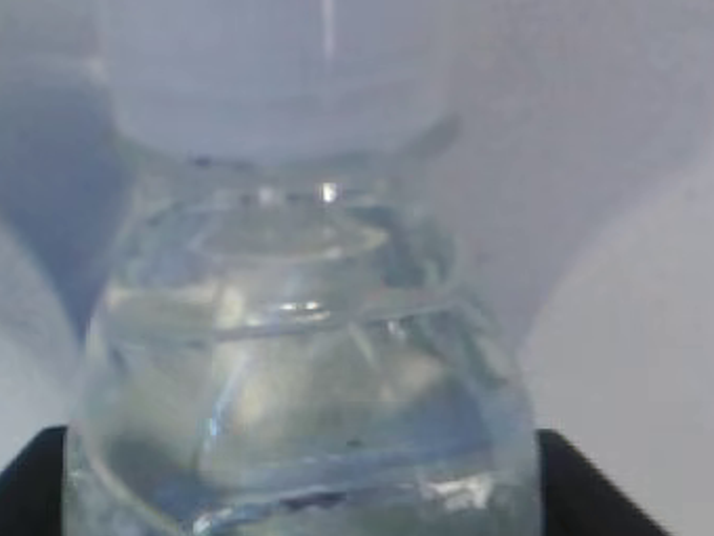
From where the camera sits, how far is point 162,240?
12.6 centimetres

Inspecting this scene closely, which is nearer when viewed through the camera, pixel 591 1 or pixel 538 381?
pixel 591 1

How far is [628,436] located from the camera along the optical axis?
154mm

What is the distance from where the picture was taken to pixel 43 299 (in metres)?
0.135

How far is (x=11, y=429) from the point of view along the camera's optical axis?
143 mm

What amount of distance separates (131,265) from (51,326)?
0.058ft

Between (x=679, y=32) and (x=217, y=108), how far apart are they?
0.057m

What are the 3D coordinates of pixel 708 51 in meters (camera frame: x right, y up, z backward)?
(0.043, 0.027, -0.130)

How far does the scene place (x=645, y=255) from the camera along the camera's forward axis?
0.465 ft

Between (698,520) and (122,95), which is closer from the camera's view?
(122,95)

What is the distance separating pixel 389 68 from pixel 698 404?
0.224ft

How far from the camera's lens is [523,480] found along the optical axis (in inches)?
4.33

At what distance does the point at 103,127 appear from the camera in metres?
0.126

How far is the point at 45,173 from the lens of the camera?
12.8 cm

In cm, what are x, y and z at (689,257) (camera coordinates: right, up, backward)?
(4.4, 0.2, -14.2)

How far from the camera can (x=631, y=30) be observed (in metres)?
0.128

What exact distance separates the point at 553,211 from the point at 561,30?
0.078ft

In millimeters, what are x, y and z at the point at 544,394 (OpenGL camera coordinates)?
(26, -18, -150)

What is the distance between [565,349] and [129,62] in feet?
0.234

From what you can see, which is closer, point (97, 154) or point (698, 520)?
point (97, 154)

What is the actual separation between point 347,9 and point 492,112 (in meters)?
0.024
